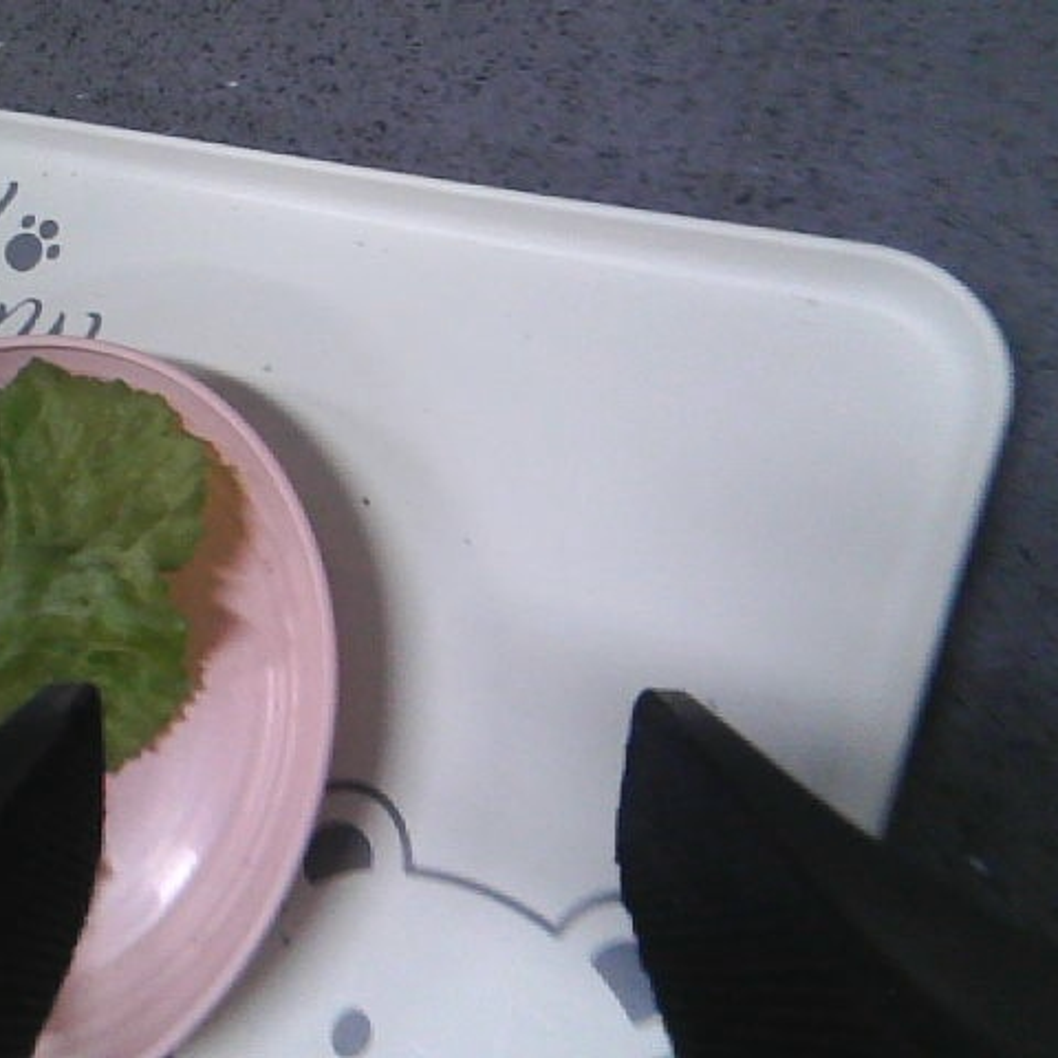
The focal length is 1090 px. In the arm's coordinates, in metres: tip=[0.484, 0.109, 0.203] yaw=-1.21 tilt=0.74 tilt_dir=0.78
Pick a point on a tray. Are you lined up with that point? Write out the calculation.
Tray: at (607, 452)
Going straight down, the gripper lands at: (568, 801)
Offset right in the image: about 0.013 m
Offset up in the image: about 0.082 m
Image right, in the arm's axes = (cos(yaw), sin(yaw)) = (cos(-1.21), sin(-1.21)) = (0.353, -0.936)
Image up, in the arm's axes = (-sin(yaw), cos(yaw)) = (0.936, 0.353)
Move = offset right * image right + offset up * image up = 0.013 * (0.353, -0.936) + 0.082 * (0.936, 0.353) = (0.081, 0.017) m
Target = tip + move = (0.484, 0.109) + (0.081, 0.017) = (0.565, 0.126) m
Distance to move = sqrt(0.081^2 + 0.017^2) = 0.083 m
Lined up (within 0.02 m)? 0.083 >= 0.02, so no
